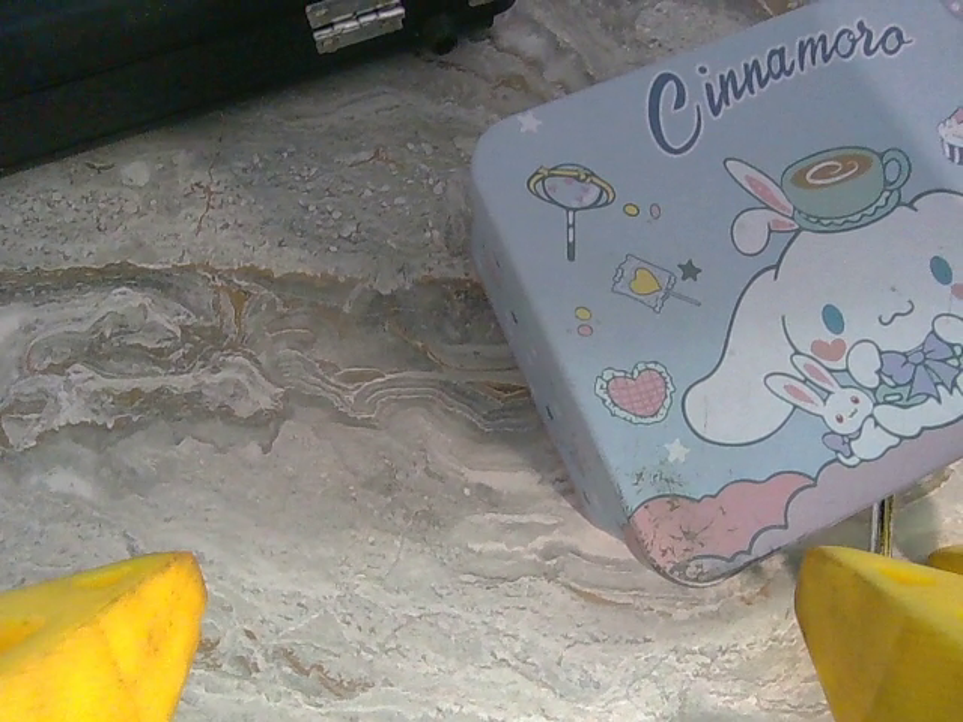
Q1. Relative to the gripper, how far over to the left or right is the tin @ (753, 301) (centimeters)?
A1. right: 6.8 cm

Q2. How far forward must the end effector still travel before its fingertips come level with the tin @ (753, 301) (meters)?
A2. around 0.077 m

